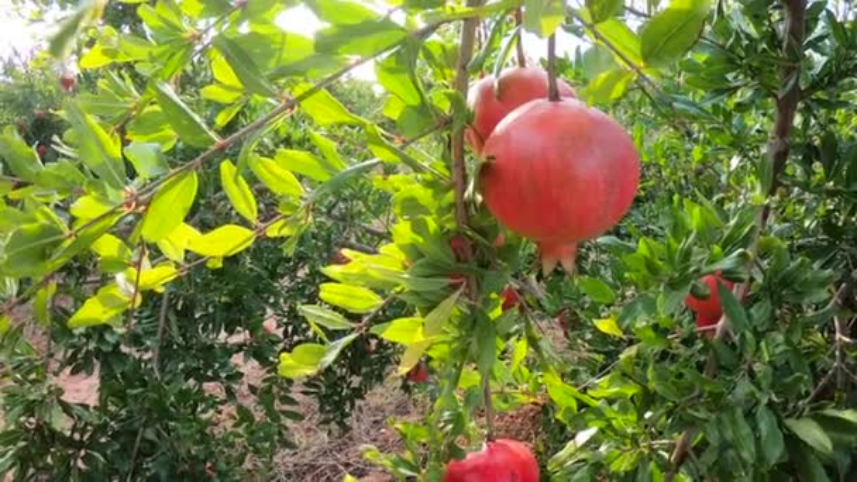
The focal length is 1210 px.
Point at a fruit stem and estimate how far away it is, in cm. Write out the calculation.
Position in the image: (551, 69)
Endpoints: (551, 34), (553, 100)
Apparent size = sqrt((553 - 551)**2 + (100 - 34)**2) = 66 px
Physical size ~ 3.9 cm
Depth = focal length * physical size / apparent size = 1210 * 3.9 / 66 = 71.5 cm
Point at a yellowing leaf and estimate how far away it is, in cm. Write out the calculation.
Position in the image: (169, 206)
Endpoints: (147, 240), (193, 172)
Apparent size = sqrt((193 - 147)**2 + (240 - 172)**2) = 82 px
Physical size ~ 5.0 cm
Depth = focal length * physical size / apparent size = 1210 * 5.0 / 82 = 73.8 cm
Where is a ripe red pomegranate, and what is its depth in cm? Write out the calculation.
Position in the image: (558, 175)
Endpoints: (551, 269), (564, 99)
Apparent size = sqrt((564 - 551)**2 + (269 - 99)**2) = 170 px
Physical size ~ 9.8 cm
Depth = focal length * physical size / apparent size = 1210 * 9.8 / 170 = 69.8 cm
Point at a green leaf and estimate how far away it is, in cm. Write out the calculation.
Position in the image: (97, 147)
Endpoints: (69, 103), (123, 186)
Apparent size = sqrt((123 - 69)**2 + (186 - 103)**2) = 99 px
Physical size ~ 6.0 cm
Depth = focal length * physical size / apparent size = 1210 * 6.0 / 99 = 73.3 cm
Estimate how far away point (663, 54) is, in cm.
71.6
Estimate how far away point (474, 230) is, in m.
0.804
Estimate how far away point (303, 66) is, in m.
0.691
